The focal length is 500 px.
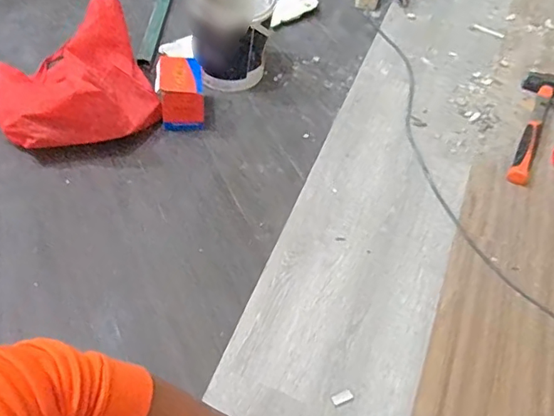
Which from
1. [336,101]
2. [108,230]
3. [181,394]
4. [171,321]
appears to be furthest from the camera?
[336,101]

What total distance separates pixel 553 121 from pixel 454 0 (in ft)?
1.64

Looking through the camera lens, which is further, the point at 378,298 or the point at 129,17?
the point at 129,17

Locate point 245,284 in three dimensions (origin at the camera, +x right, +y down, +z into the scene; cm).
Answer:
(-6.4, 14.3, 90.9)

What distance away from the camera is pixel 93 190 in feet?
3.29

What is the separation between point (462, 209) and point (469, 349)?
307mm

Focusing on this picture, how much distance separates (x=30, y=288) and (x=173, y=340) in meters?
0.29

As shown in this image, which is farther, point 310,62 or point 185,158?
point 310,62

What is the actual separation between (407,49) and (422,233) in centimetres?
57.0

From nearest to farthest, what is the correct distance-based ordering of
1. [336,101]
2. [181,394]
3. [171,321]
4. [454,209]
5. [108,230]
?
[181,394], [171,321], [108,230], [454,209], [336,101]

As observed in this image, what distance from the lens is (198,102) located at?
1111mm

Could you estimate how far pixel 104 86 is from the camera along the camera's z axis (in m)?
1.06

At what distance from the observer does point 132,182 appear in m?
1.03

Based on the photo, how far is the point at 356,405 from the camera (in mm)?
794

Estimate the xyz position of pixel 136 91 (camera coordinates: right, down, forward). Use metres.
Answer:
(-0.319, -0.255, 1.105)

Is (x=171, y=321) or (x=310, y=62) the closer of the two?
(x=171, y=321)

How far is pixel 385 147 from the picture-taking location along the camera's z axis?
115.5cm

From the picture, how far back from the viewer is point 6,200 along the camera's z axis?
95.8 centimetres

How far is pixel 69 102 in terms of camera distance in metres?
0.94

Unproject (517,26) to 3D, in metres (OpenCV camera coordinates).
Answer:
(0.608, -0.463, 1.487)

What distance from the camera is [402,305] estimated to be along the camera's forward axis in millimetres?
920

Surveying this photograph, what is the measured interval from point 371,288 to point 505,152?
1.521ft

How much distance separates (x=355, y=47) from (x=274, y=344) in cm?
85.4
